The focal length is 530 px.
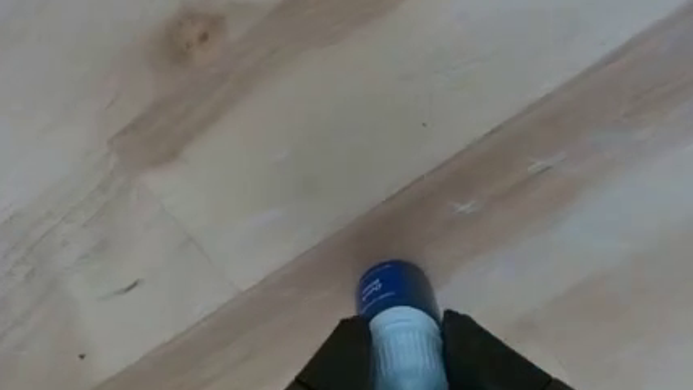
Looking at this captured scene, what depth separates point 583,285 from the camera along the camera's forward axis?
5.24 inches

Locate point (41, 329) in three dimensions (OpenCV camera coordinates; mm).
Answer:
(-79, 35, 133)

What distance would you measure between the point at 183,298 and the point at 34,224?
3.9 cm

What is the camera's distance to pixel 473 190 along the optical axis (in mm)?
125

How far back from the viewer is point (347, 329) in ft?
0.31

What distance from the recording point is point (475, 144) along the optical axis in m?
0.12

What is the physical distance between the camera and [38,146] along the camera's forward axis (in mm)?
119

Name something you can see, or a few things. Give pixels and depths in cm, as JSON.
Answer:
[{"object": "tiny blue bottle", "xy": [394, 285], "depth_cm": 11.3}]

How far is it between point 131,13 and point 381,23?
52 mm

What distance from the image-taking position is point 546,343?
137mm

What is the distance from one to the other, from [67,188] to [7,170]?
0.044ft

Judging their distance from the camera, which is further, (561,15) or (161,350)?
(161,350)

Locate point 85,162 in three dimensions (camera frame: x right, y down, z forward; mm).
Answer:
(-60, -7, 120)

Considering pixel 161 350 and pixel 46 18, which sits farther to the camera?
pixel 161 350

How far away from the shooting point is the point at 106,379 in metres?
0.14

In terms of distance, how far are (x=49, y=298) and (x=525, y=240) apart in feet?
0.40

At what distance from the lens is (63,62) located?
113 mm

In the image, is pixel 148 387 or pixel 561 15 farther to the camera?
pixel 148 387
